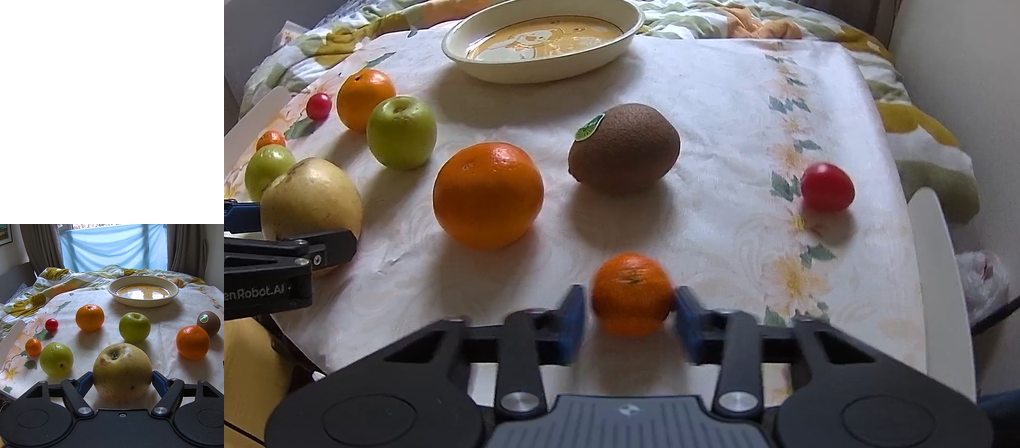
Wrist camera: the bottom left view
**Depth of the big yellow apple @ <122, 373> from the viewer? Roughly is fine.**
0.11 m.

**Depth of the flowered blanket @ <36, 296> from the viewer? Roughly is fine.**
0.77 m.

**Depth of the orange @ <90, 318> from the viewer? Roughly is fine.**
0.22 m.

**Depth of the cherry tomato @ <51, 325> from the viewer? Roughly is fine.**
0.25 m.

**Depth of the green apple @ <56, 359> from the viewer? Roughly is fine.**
0.15 m.

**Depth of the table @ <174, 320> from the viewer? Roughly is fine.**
0.25 m.

